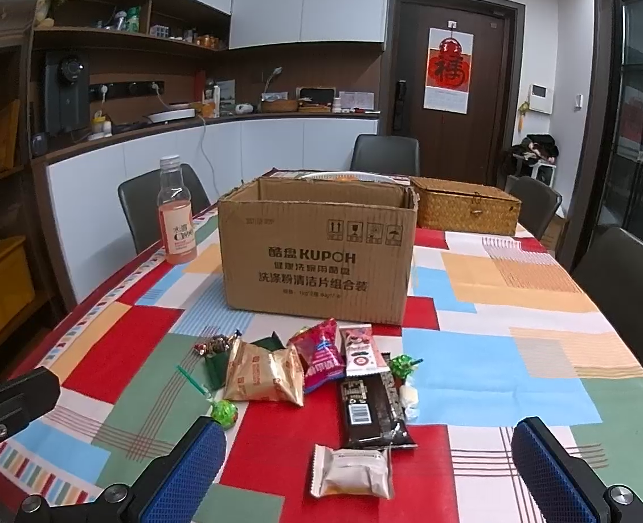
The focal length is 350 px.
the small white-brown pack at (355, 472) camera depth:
8.5 inches
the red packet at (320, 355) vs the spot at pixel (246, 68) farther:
the spot at pixel (246, 68)
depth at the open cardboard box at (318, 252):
15.9 inches
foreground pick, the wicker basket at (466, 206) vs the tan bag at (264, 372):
the tan bag
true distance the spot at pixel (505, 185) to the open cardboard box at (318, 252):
96.0 inches
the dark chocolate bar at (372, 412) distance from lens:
11.2 inches
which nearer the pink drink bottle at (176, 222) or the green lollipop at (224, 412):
the green lollipop
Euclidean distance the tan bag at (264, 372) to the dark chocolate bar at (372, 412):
4.2 inches
